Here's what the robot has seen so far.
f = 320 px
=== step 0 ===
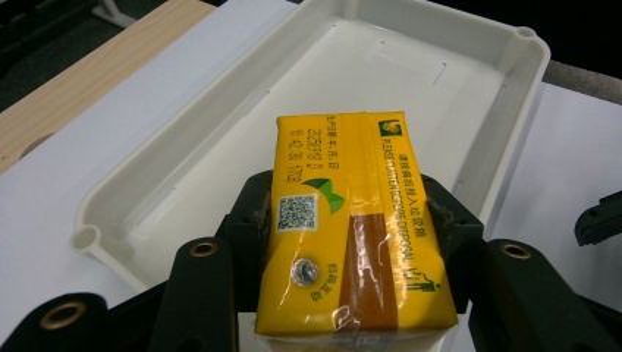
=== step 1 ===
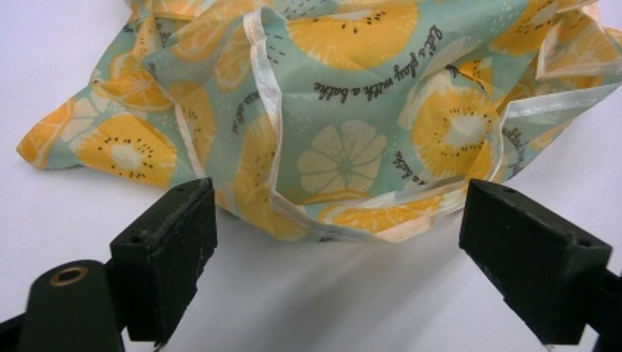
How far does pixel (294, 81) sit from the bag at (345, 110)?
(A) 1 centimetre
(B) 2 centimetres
(B) 2 centimetres
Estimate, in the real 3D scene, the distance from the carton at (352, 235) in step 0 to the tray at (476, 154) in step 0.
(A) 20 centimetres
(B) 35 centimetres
(A) 20 centimetres
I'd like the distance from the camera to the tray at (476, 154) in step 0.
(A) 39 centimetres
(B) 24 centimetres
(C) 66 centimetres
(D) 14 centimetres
(B) 24 centimetres
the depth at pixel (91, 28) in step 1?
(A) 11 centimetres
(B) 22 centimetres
(B) 22 centimetres
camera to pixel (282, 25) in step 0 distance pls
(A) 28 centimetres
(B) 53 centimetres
(A) 28 centimetres
